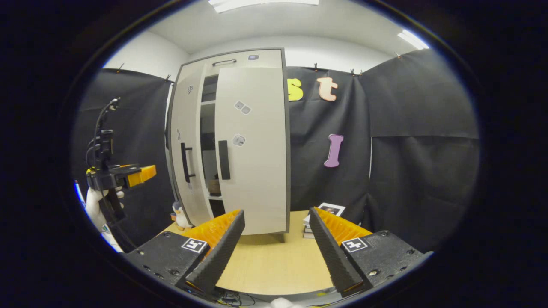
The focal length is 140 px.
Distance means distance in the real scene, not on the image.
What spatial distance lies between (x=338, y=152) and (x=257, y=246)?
0.972 m

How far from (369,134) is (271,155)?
3.311 ft

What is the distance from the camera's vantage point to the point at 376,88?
0.750m

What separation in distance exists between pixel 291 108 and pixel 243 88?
63.7 centimetres

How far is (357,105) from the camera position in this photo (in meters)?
0.957

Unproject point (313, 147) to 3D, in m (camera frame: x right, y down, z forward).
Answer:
(0.311, -0.088, 1.049)

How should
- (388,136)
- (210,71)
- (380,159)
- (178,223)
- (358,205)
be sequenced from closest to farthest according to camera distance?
(210,71) < (178,223) < (388,136) < (380,159) < (358,205)

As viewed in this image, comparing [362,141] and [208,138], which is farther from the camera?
[362,141]

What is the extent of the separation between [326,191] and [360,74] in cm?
129.7

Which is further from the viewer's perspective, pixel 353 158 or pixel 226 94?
pixel 353 158

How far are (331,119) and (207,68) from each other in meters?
0.962

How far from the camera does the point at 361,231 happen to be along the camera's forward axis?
0.078 m

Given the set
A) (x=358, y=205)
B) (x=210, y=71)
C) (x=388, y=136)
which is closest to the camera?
(x=210, y=71)

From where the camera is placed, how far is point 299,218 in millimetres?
906

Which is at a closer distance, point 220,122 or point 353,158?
point 220,122

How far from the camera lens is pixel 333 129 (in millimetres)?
1014

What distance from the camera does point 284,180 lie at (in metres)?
0.512

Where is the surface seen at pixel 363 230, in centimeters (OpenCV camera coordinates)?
(7.4, 6.9, 7.9)

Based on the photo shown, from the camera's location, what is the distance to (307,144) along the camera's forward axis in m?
1.049

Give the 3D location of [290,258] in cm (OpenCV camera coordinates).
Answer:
(7.3, 52.6, 45.5)

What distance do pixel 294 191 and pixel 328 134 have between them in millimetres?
604

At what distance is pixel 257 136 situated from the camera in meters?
0.474

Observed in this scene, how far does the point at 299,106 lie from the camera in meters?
1.004
